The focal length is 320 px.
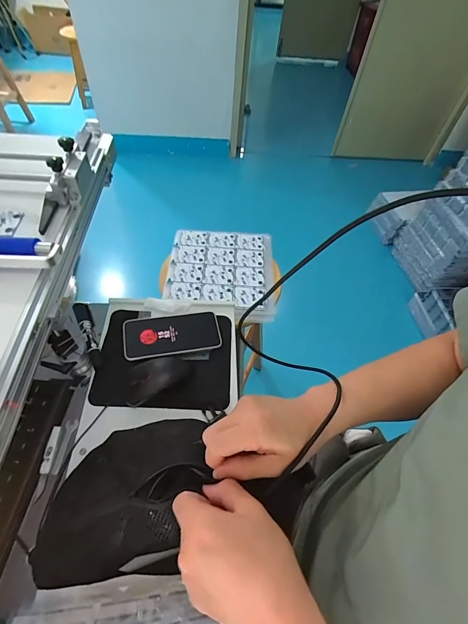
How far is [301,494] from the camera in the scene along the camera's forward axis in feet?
1.53

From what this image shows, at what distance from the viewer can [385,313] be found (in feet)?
5.88

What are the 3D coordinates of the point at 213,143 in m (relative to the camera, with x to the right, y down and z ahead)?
(-0.150, -1.218, 2.313)

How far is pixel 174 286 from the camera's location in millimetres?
713

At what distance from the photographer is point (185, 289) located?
712 mm

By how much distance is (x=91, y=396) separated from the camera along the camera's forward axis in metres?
0.49

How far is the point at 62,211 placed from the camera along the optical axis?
51.3 cm

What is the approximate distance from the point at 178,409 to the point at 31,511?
217 mm

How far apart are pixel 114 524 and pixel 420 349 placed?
42.6 cm

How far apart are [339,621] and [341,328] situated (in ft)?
5.32

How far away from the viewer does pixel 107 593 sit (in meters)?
0.35

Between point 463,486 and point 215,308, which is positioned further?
point 215,308

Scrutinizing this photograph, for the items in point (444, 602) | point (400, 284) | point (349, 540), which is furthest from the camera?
point (400, 284)

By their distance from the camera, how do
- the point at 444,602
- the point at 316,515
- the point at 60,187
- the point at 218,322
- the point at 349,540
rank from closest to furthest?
the point at 444,602 → the point at 349,540 → the point at 316,515 → the point at 60,187 → the point at 218,322

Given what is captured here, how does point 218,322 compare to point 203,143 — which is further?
point 203,143

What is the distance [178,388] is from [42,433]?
0.19 meters

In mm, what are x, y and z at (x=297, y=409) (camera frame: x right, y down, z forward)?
(71, 110, 360)

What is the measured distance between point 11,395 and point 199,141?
2.38 metres

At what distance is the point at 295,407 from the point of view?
1.184ft

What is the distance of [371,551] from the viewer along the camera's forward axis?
28.7 cm

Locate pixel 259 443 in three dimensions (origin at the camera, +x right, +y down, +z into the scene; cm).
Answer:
(2.5, 13.1, 31.7)

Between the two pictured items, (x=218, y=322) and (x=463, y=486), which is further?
(x=218, y=322)

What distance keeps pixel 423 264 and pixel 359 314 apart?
1.403 ft
